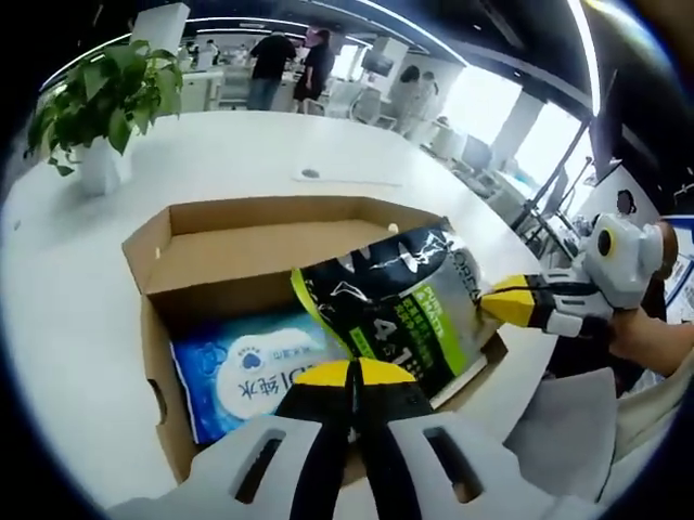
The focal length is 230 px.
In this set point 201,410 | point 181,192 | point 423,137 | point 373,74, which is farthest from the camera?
point 423,137

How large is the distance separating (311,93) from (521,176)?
3.680m

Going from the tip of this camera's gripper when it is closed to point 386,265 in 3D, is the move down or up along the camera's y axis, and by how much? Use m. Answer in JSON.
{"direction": "up", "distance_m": 0.045}

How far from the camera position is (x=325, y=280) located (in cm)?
14.1

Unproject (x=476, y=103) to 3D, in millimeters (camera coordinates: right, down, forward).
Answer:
(2676, -3427, 3678)

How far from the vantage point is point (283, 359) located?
0.176 meters

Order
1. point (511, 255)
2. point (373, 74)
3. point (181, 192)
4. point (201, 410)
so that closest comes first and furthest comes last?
point (201, 410)
point (181, 192)
point (511, 255)
point (373, 74)

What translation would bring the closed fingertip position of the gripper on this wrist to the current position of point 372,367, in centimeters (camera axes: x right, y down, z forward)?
(1.0, 0.0, -2.7)

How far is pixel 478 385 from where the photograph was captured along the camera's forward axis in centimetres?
15.7

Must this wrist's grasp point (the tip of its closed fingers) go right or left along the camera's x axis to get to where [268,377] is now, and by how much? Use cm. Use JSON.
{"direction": "left", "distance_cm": 6.9}

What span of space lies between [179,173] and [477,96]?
5.630 meters

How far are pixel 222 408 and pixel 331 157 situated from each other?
59.3cm

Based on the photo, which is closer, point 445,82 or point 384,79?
point 384,79

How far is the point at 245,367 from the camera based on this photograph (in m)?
0.157

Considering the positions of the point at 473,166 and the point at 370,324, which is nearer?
the point at 370,324

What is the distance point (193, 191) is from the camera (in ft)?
1.047

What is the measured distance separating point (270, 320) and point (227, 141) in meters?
0.533

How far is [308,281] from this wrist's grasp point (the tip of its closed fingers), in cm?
4.7

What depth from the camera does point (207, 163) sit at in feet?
1.276

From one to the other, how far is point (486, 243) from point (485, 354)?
1.381 ft

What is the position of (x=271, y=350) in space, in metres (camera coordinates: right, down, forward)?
(-0.072, 0.079, 0.176)

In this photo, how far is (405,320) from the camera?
14.6 centimetres

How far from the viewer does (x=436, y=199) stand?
0.609 meters

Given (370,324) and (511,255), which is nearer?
(370,324)

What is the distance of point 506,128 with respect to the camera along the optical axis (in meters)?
3.383

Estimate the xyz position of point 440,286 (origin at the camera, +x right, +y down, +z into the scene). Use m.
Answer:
(0.065, 0.021, 0.166)

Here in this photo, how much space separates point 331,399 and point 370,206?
0.319 meters
